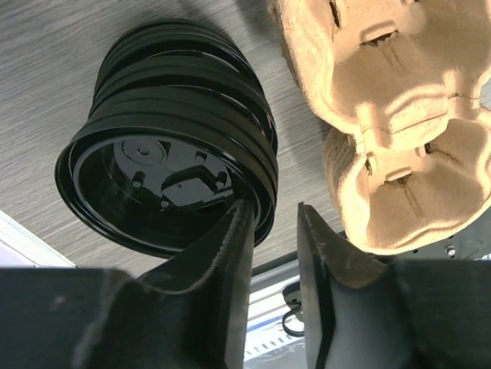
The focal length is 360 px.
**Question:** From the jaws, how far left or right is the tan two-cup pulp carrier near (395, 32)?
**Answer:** Right by 67 millimeters.

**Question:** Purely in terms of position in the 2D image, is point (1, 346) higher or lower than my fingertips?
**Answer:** Lower.

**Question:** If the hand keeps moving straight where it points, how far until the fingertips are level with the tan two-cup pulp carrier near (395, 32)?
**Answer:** 97 millimeters.

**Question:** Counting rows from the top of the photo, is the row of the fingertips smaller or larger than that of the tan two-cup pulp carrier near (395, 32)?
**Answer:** Larger.

